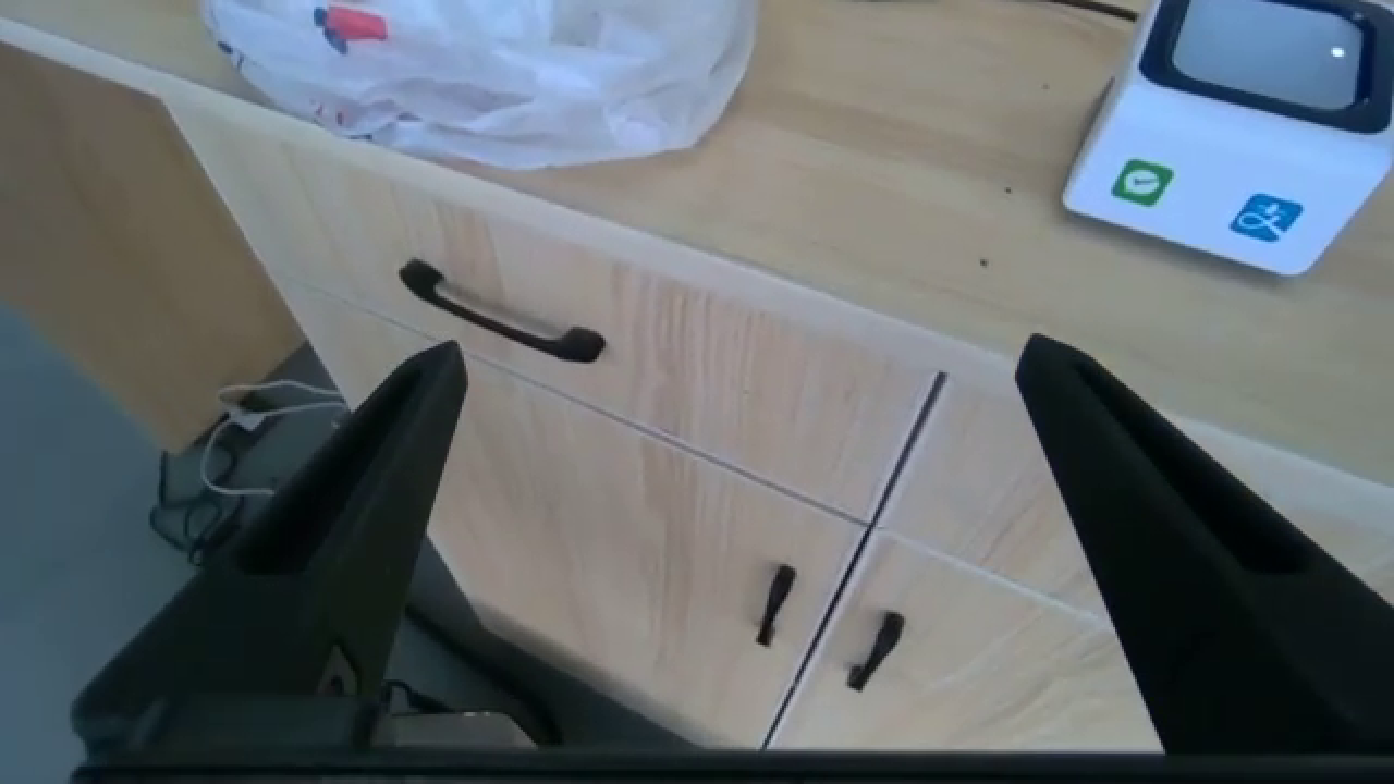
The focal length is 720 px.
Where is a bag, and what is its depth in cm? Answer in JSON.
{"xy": [482, 64], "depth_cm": 24.9}
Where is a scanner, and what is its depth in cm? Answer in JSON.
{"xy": [1251, 120], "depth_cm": 26.4}
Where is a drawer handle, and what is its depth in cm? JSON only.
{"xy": [502, 316], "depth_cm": 38.9}
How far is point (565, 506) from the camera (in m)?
0.565
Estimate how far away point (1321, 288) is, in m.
0.293
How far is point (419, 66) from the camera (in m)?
0.258
